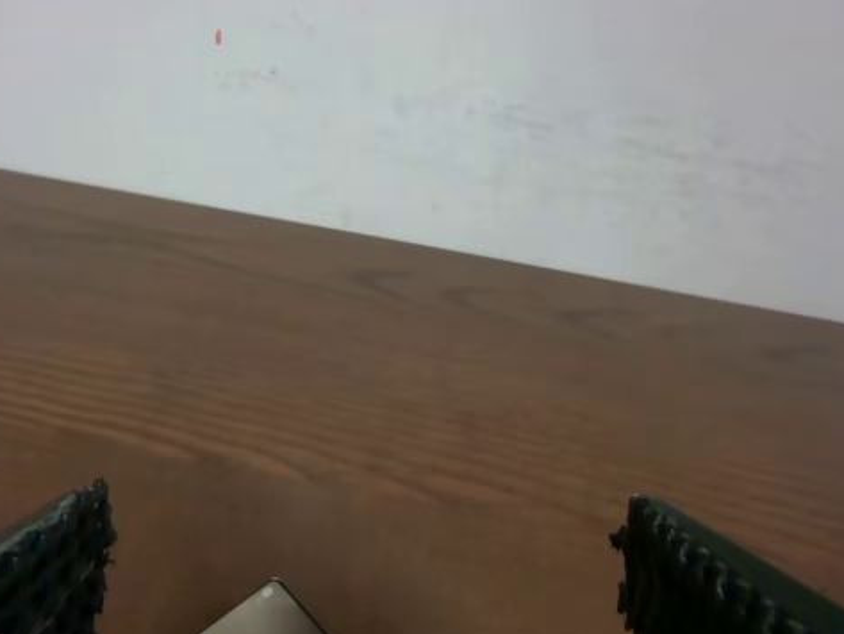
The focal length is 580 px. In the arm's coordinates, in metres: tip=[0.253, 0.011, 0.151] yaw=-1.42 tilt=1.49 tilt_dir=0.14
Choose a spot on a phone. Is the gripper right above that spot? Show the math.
Phone: at (264, 615)
Where the gripper would land: below the image
Offset right in the image ~ -0.022 m
Offset up in the image ~ 0.078 m
Image right, in the arm's axes = (cos(yaw), sin(yaw)) = (cos(-1.42), sin(-1.42)) = (0.150, -0.989)
Image up, in the arm's axes = (-sin(yaw), cos(yaw)) = (0.989, 0.150)
Move = offset right * image right + offset up * image up = -0.022 * (0.150, -0.989) + 0.078 * (0.989, 0.150) = (0.074, 0.033) m
Target = tip + move = (0.253, 0.011) + (0.074, 0.033) = (0.327, 0.044) m
Length of the move = sqrt(0.074**2 + 0.033**2) = 0.081 m
Lined up (within 0.02 m)? 0.081 >= 0.02, so no
